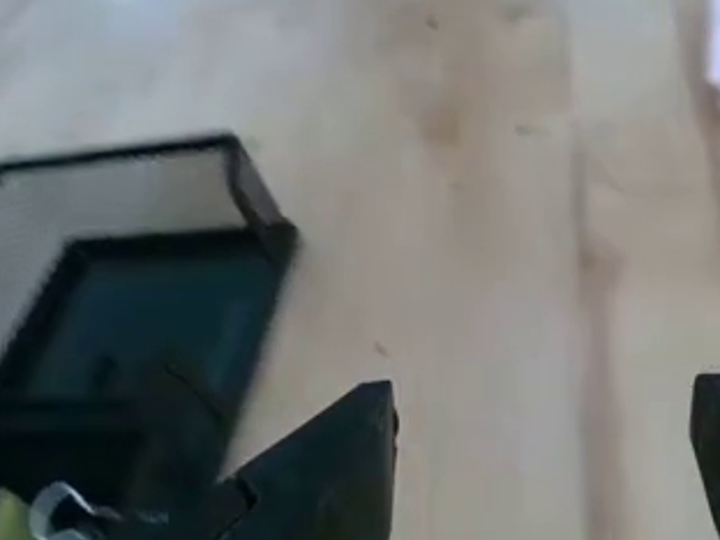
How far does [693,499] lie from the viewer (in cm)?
17.9

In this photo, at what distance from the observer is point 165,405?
9.05 inches

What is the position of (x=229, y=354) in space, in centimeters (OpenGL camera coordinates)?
(-4.3, -2.8, -26.2)

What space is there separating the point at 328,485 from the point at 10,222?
263mm

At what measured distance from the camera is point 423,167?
0.296m

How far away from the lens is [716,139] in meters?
0.253

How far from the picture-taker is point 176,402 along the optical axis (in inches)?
9.30

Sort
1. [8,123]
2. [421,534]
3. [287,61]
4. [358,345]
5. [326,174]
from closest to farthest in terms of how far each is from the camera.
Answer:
[421,534], [358,345], [326,174], [287,61], [8,123]

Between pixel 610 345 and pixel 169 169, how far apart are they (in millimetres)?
164

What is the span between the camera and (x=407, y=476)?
0.695 ft

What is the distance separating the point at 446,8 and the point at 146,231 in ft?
0.590

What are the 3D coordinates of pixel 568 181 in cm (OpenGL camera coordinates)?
(7.6, 3.2, -26.5)

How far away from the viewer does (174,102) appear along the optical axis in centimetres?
38.7

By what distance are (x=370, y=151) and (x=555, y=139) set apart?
77 mm

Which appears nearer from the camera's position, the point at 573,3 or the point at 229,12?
the point at 573,3

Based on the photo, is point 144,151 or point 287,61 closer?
point 144,151

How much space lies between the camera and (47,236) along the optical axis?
320mm

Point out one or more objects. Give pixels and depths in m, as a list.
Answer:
- organizer (95, 347): 0.288 m
